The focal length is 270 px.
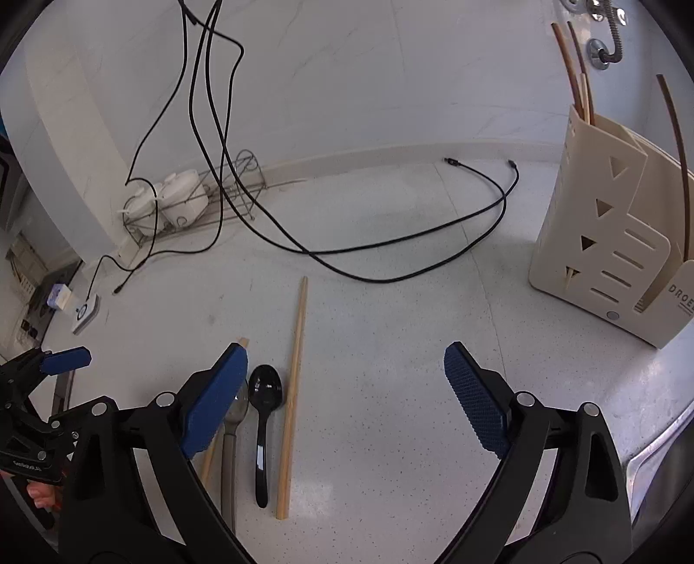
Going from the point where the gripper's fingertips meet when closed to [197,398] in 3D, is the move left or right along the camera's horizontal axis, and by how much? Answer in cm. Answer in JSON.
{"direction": "left", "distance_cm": 4.9}

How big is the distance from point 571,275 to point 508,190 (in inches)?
7.69

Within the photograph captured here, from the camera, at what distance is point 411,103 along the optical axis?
34.0 centimetres

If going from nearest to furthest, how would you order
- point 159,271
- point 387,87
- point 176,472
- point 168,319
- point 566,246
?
point 176,472 < point 566,246 < point 168,319 < point 387,87 < point 159,271

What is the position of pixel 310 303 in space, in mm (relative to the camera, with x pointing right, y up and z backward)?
(-35, -30, -269)

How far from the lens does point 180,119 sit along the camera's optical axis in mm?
354

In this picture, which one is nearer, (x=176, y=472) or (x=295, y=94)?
(x=176, y=472)

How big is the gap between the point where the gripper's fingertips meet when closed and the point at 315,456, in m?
0.114

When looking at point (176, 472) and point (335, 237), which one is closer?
point (176, 472)

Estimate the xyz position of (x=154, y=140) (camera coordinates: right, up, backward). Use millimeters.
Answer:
(-377, 265, -378)

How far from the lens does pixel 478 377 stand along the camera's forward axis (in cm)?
8.4

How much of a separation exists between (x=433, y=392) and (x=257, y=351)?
165mm

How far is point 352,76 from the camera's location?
31.2 centimetres

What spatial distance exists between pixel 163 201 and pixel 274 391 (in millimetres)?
368

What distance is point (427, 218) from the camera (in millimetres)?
315

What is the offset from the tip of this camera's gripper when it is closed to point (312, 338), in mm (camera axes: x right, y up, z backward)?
(-31, -23, -113)

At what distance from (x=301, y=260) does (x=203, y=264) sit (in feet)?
0.534

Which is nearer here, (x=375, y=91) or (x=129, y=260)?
(x=375, y=91)

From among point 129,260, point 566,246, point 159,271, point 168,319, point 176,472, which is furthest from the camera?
point 129,260

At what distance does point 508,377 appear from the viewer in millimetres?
176

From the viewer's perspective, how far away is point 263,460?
0.168 metres

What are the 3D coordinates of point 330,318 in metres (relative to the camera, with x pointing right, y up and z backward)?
(-0.014, -0.042, -0.252)

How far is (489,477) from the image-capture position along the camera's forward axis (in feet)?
0.425

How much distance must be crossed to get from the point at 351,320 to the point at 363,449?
11.8 cm

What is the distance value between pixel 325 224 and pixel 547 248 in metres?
0.265

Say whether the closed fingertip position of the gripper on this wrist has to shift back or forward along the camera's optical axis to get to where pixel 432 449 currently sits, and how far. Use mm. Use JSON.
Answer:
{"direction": "forward", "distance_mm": 27}

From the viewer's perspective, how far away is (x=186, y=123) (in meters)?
0.362
